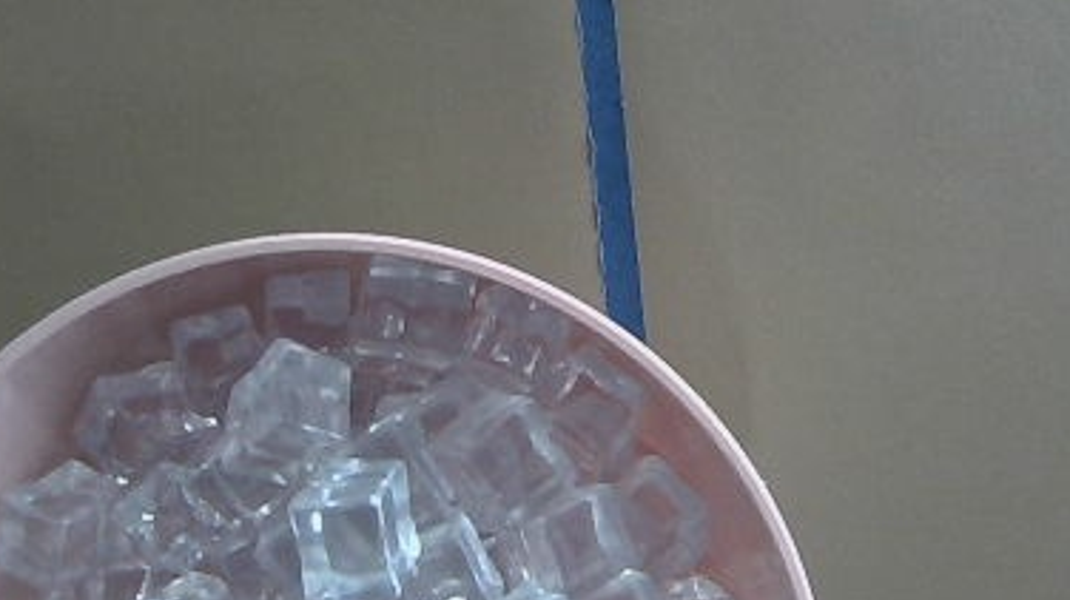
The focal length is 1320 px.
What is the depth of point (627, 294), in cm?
35.9
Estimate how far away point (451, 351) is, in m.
0.298
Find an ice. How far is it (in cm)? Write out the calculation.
Location: (357, 567)
Edge pixels: (293, 543), (413, 521)
Span in pixels = sqrt((413 - 293)^2 + (543 - 521)^2) = 122 px
Actual span ≈ 2.6 cm
Distance = focal length * actual span / span in pixels = 1320 * 2.6 / 122 = 28.1 cm
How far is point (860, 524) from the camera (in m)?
0.360
